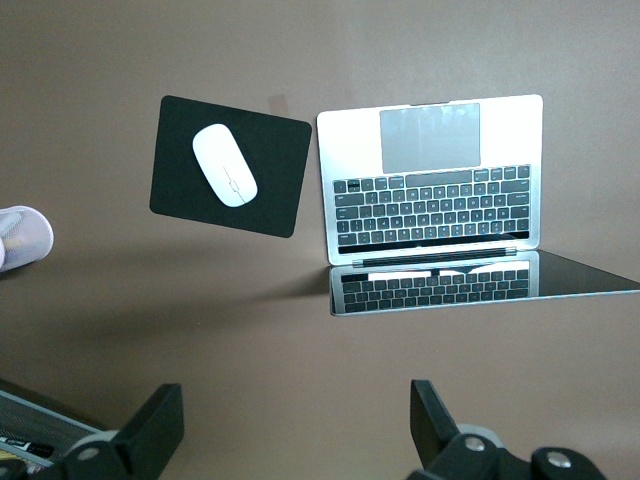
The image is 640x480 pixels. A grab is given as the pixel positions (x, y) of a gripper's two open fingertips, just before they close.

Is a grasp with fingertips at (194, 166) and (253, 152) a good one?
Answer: Yes

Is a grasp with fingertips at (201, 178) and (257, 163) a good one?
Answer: Yes

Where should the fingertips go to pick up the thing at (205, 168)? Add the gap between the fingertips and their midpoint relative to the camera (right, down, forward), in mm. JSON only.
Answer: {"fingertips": [[202, 178], [251, 153]], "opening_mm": 76, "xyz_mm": [-132, -106, 529]}

